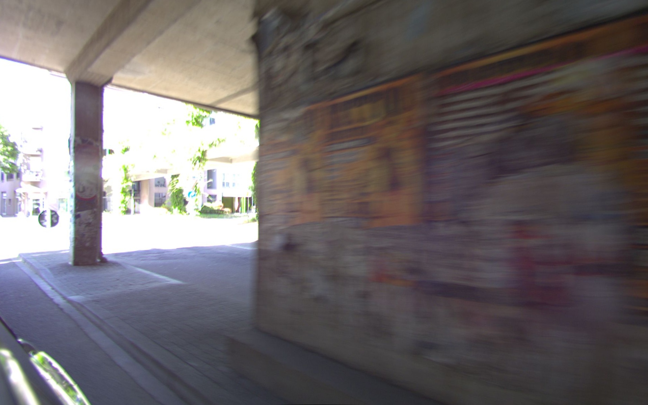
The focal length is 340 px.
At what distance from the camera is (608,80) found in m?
1.39

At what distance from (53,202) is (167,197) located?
38.3 ft

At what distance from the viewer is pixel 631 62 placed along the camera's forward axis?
4.41ft

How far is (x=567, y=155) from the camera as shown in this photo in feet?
4.85

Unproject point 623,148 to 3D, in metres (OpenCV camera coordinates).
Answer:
(1.23, -0.21, 1.36)

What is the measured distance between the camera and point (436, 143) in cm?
189

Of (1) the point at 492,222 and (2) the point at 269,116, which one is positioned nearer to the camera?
(1) the point at 492,222

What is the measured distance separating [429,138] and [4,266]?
426 inches

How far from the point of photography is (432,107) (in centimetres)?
189

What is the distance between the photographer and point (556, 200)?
1.52m

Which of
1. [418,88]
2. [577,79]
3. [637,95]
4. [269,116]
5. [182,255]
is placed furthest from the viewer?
[182,255]

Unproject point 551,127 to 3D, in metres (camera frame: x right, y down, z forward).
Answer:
(1.06, -0.33, 1.52)

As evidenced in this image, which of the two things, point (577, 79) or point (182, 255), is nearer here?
point (577, 79)

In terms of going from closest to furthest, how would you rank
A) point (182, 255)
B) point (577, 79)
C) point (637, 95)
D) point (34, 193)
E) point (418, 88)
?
point (637, 95) < point (577, 79) < point (418, 88) < point (182, 255) < point (34, 193)

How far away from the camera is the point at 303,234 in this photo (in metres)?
14.0

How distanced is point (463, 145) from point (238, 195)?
5019 centimetres

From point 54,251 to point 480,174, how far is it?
12.5 metres

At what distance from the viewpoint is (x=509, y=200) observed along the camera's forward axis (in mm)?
1642

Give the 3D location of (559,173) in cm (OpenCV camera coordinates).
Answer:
(108, -12, 151)

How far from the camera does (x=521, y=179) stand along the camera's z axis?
1622 millimetres

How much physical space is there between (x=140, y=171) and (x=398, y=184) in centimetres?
3661

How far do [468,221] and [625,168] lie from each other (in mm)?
649
